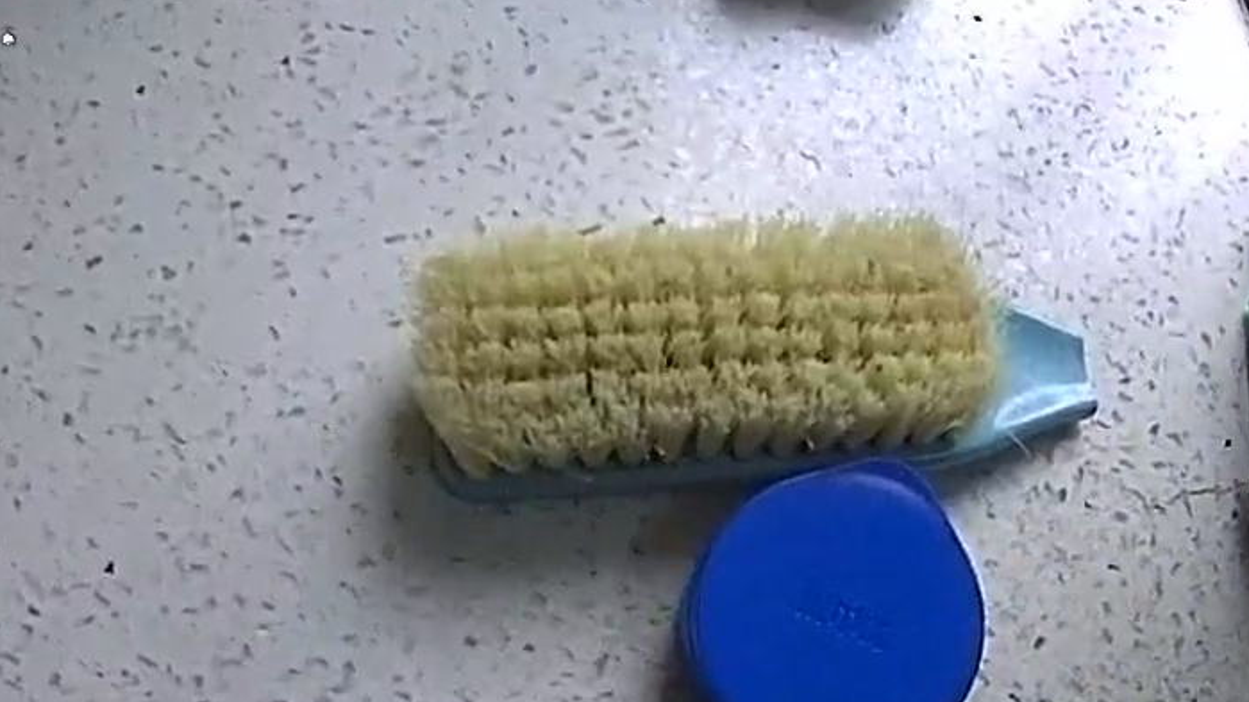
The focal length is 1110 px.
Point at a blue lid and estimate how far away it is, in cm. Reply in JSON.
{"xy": [831, 620], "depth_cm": 15.9}
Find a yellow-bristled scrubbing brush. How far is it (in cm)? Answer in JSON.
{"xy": [611, 363], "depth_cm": 15.8}
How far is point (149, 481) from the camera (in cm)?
16.3
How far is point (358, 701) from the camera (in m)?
0.161
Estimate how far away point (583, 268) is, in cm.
16.0
